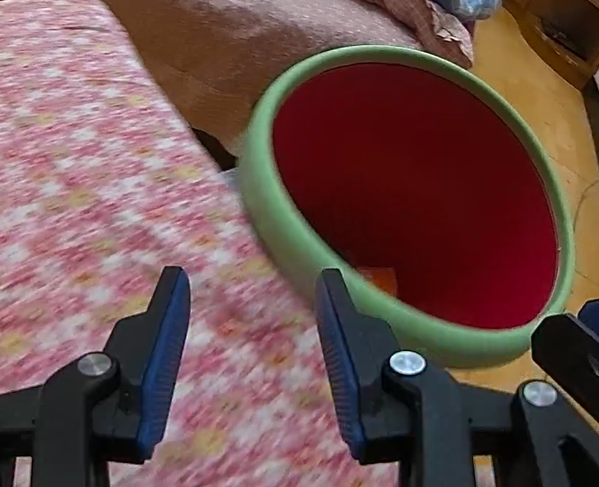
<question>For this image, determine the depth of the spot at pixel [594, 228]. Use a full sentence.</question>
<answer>From where the picture was taken, the spot at pixel [594, 228] is about 128.7cm away.</answer>
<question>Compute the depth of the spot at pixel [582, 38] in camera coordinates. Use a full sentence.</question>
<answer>Measured from the camera, the spot at pixel [582, 38] is 192.2cm away.</answer>
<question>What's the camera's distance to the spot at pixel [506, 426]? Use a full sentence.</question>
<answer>The spot at pixel [506, 426] has a depth from the camera of 7.5cm.</answer>
